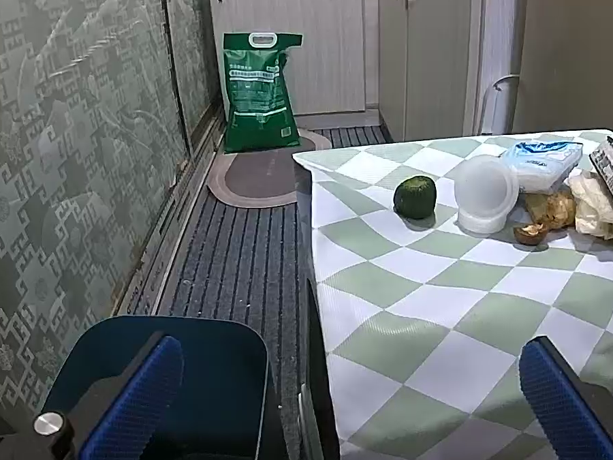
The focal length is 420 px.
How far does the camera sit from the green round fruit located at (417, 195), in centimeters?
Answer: 25.0cm
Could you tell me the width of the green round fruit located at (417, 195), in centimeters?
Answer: 2.6cm
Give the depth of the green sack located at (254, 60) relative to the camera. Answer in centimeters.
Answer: 133.4cm
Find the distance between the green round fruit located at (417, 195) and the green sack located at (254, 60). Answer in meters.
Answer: 1.256m
